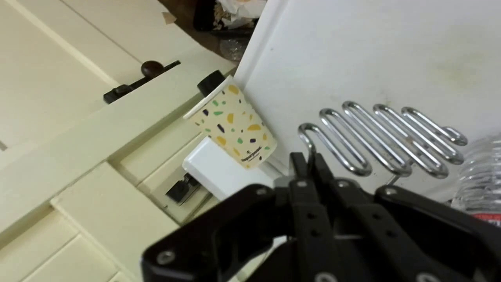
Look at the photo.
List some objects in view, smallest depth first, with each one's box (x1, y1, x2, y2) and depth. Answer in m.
1. clear plastic bottle: [451, 134, 501, 227], 0.200 m
2. terrazzo patterned paper cup: [184, 71, 277, 169], 0.357 m
3. cream wooden cabinet: [0, 0, 234, 282], 0.464 m
4. black plastic tray: [193, 0, 254, 38], 0.592 m

